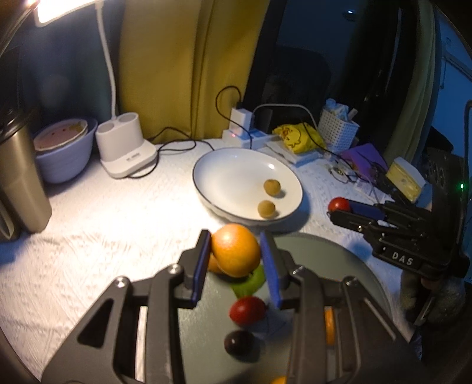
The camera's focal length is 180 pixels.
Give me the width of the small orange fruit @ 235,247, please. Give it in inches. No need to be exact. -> 1 inch
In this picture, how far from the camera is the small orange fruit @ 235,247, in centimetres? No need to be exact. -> 11 centimetres
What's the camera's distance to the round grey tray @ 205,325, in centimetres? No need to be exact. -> 14 centimetres
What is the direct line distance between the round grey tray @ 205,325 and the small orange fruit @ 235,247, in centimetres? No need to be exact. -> 10 centimetres
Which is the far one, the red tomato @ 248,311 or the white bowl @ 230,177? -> The white bowl
